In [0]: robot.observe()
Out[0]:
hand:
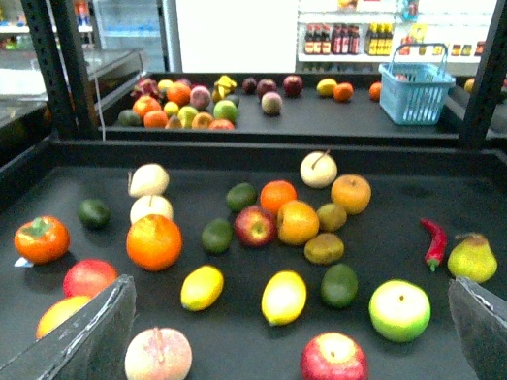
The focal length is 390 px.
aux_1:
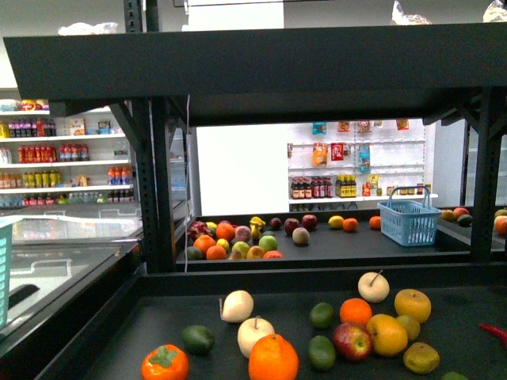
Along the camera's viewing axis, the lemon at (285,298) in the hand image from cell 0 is 22.2 inches out.
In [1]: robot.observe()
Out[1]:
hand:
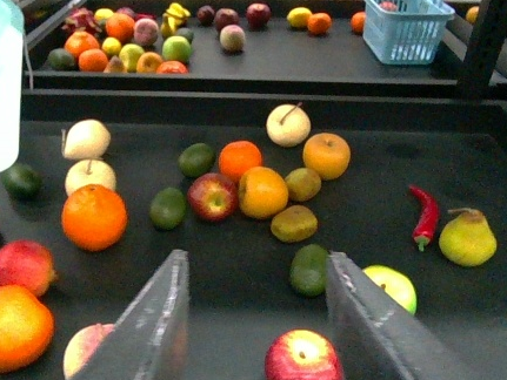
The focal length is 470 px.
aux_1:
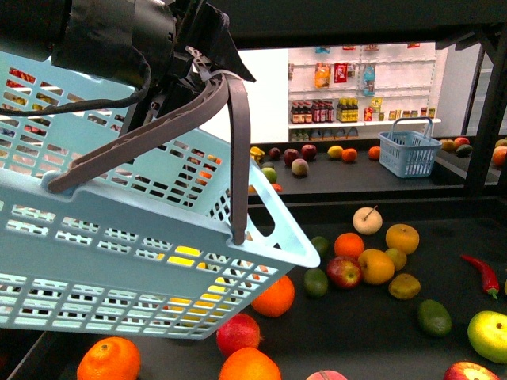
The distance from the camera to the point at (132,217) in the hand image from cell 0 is 29.9 inches.
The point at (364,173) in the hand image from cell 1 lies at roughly 36.2 inches from the camera.
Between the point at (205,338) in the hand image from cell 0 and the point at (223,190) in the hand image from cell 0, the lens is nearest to the point at (205,338) in the hand image from cell 0.
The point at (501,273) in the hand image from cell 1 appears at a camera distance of 28.1 inches.
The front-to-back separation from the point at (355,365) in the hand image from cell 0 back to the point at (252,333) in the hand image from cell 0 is 4.6 inches.
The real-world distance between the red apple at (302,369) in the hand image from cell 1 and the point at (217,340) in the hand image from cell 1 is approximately 5.2 inches.
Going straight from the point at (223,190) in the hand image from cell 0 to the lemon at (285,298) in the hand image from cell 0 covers 17.1 inches.
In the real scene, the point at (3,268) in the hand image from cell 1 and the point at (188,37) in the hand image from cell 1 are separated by 43.0 inches, point to point.
